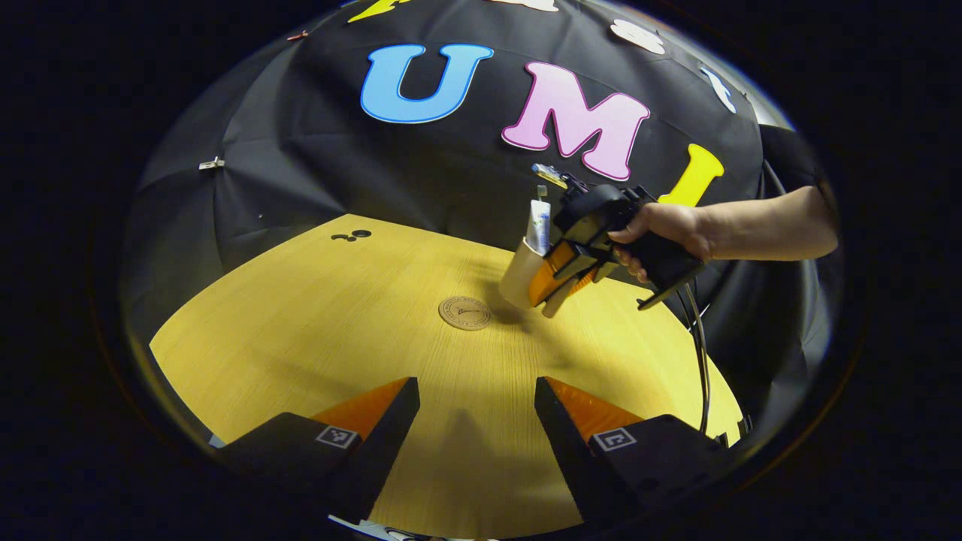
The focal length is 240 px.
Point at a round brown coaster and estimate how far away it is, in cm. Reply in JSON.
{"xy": [465, 312], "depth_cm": 38.1}
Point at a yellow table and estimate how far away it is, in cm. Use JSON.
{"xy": [338, 323], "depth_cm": 28.1}
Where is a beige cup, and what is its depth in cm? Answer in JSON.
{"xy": [518, 275], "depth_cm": 33.7}
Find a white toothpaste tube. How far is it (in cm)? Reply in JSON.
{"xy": [538, 225], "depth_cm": 31.8}
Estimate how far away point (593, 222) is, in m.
0.222
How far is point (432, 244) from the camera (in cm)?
59.0
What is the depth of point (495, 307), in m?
0.416
